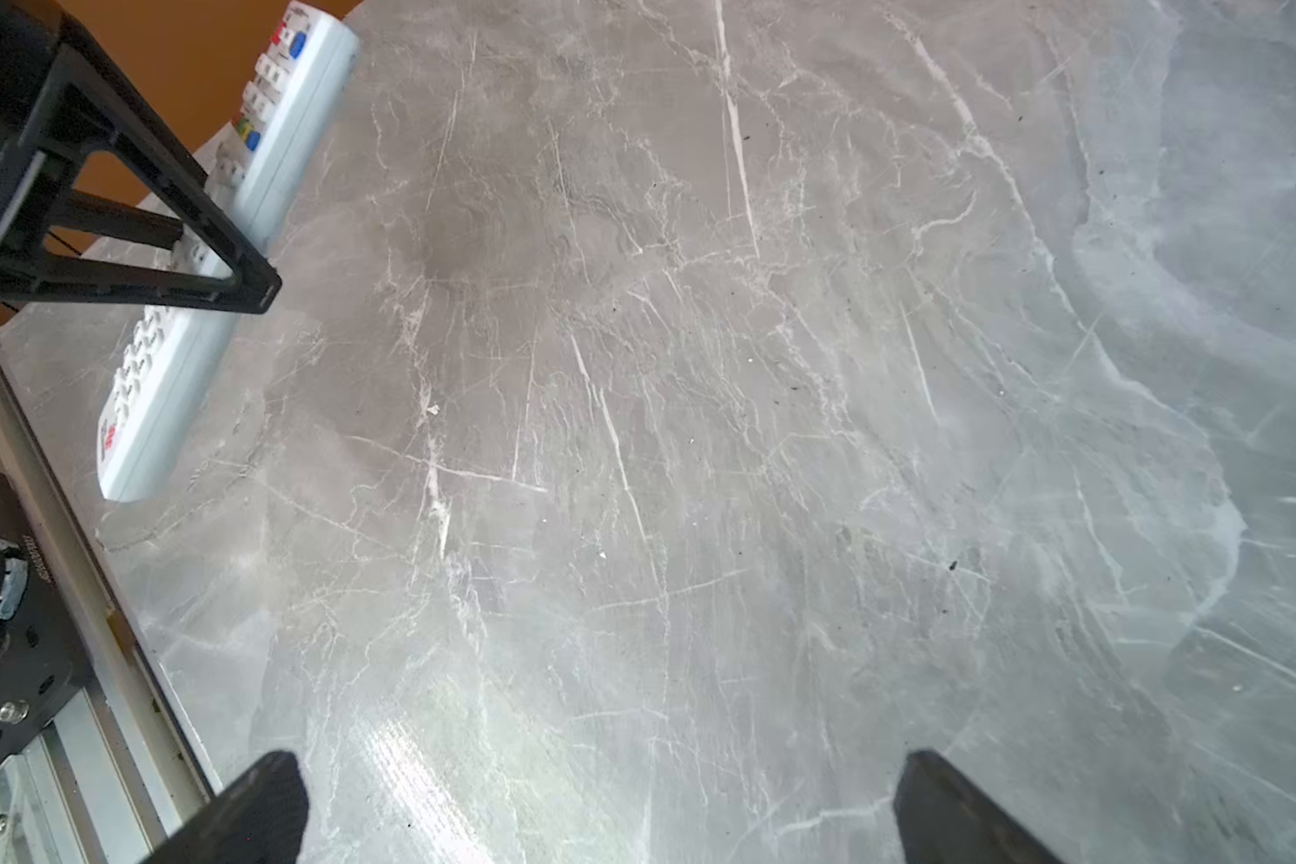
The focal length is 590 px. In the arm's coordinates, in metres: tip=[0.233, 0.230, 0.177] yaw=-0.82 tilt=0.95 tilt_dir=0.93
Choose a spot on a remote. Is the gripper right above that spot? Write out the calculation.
Remote: at (266, 147)
Going straight down, the gripper lands at: (701, 765)
Error right in the image ~ -0.114 m
Error up in the image ~ 0.173 m
Image right, in the arm's axes = (cos(yaw), sin(yaw)) = (cos(-0.82), sin(-0.82)) = (0.682, -0.731)
Image up, in the arm's axes = (-sin(yaw), cos(yaw)) = (0.731, 0.682)
Move = error right * image right + error up * image up = -0.114 * (0.682, -0.731) + 0.173 * (0.731, 0.682) = (0.049, 0.201) m
Goal = tip + move = (0.233, 0.230) + (0.049, 0.201) = (0.282, 0.431) m
Distance to move = sqrt(0.049**2 + 0.201**2) = 0.207 m
Lined up (within 0.02 m)? 0.207 >= 0.02, so no
